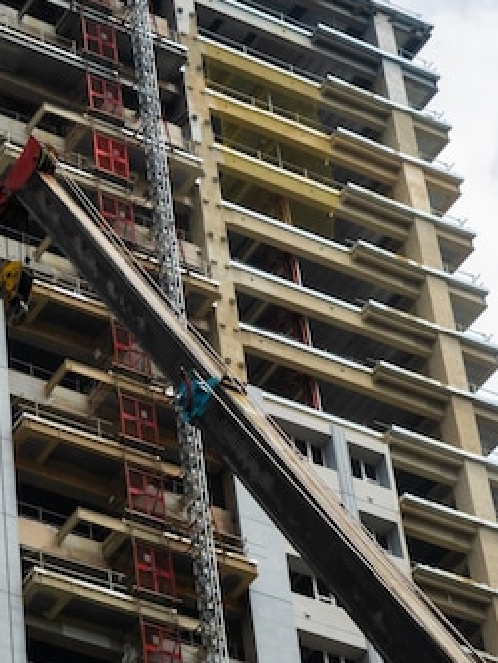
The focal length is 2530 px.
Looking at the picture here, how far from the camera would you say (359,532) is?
232 ft

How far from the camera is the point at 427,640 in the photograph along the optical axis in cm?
6520

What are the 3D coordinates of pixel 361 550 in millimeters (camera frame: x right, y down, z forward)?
(3070, 5976, 69052)

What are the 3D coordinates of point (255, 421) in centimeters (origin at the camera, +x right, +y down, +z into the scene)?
(21, 266, 7529)

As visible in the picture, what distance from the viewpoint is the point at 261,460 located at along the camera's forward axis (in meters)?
73.6

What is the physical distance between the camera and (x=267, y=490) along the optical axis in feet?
240

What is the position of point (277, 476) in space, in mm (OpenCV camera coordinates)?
(831, 4178, 72751)

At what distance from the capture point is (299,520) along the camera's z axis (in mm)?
71163

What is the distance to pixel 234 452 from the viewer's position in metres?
75.0

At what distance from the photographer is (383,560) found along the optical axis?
226ft

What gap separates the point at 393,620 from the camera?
66388mm

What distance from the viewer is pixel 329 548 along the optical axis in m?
69.8
